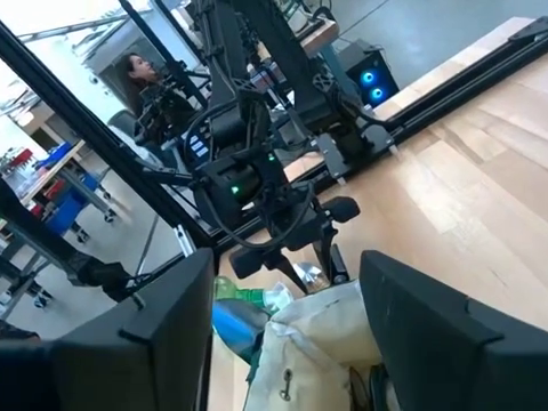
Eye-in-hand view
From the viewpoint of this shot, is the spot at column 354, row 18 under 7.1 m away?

Yes.

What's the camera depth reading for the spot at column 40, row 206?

Roughly 4.13 m.

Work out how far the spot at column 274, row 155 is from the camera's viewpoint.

Roughly 0.47 m.

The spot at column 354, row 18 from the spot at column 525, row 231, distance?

Roughly 4.48 m.

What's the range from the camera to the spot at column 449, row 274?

Roughly 0.43 m.

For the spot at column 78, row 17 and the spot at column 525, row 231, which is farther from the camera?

The spot at column 78, row 17.

